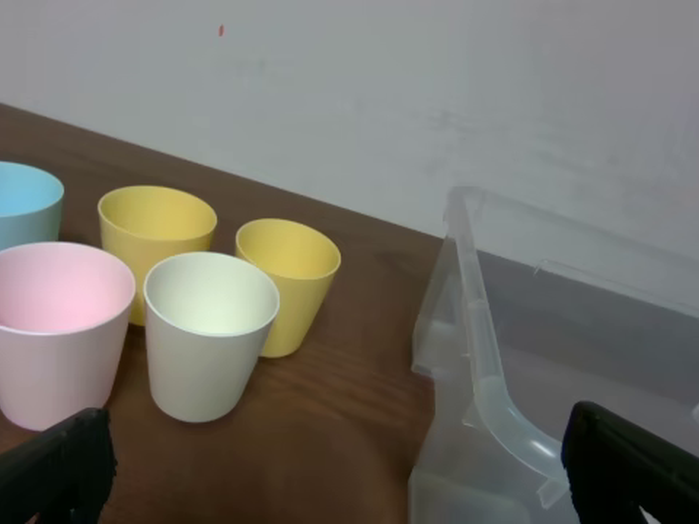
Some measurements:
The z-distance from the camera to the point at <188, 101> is fifty-nine centimetres.
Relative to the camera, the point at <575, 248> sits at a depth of forty-one centimetres.
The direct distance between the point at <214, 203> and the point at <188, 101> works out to fifteen centimetres.
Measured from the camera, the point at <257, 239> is thirty-five centimetres away.
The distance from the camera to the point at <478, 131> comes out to fifty-seven centimetres.
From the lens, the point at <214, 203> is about fifty-five centimetres away.
